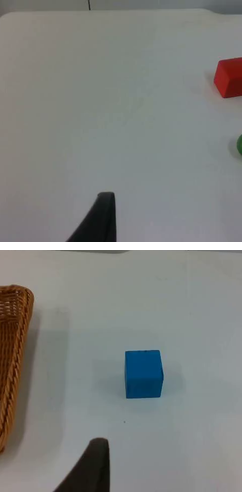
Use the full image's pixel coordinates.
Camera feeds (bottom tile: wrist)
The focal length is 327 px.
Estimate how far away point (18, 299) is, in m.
0.530
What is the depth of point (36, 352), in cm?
52.5
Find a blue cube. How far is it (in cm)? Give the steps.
Pixel: (143, 374)
Endpoints: (144, 350), (144, 398)
Size in the image = 398 − 350 = 48 px
Physical size ≈ 6.8 cm
Depth = focal length × physical size ÷ size in the image = 327 × 6.8 ÷ 48 = 46.3 cm
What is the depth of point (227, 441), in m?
0.428
